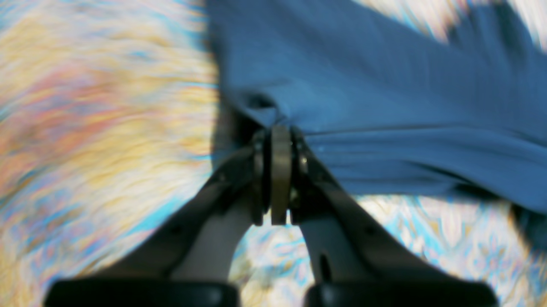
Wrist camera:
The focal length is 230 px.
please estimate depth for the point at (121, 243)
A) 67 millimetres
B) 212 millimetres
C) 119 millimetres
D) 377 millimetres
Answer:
B)
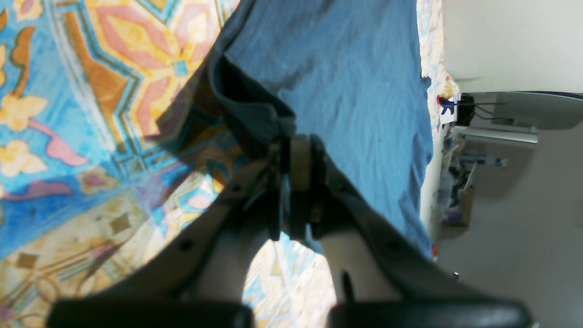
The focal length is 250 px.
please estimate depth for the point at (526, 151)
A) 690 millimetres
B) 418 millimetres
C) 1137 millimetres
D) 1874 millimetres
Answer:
D)
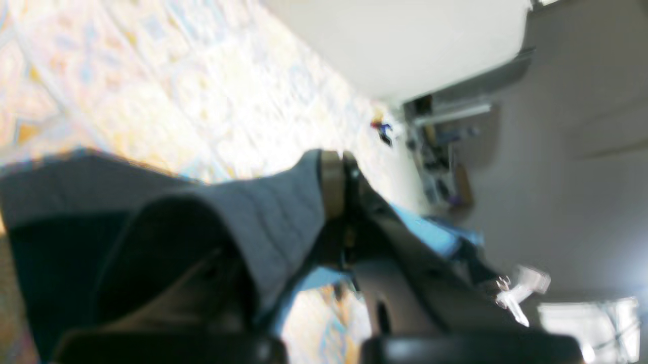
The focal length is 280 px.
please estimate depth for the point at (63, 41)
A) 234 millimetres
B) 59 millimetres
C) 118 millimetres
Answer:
A)
